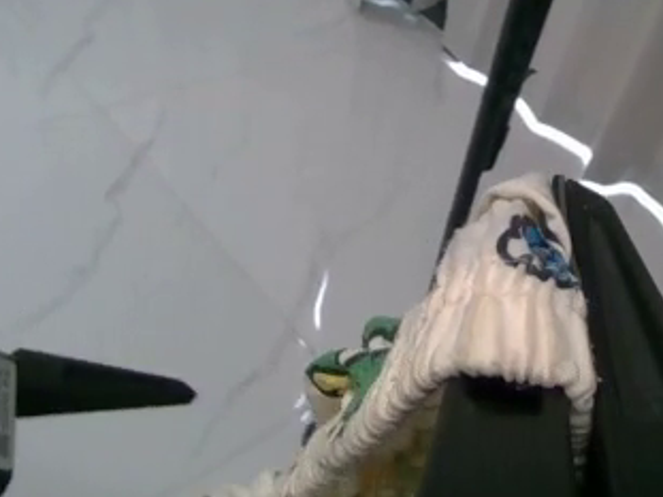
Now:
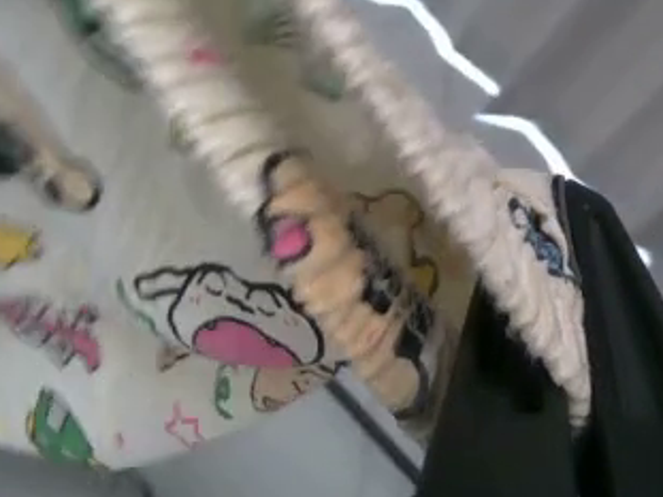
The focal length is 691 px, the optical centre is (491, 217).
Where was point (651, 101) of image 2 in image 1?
out of view
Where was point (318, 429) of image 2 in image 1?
out of view
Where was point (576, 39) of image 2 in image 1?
out of view
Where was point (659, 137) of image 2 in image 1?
out of view
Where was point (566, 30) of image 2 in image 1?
out of view
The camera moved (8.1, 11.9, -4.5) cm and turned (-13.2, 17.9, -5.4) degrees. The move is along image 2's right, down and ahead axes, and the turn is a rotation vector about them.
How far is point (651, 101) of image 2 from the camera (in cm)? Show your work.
Same point in image 1: out of view, so can't triangulate
Estimated depth ~ 146.8 cm
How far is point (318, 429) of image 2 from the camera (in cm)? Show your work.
Same point in image 1: out of view, so can't triangulate
Estimated depth ~ 100.4 cm
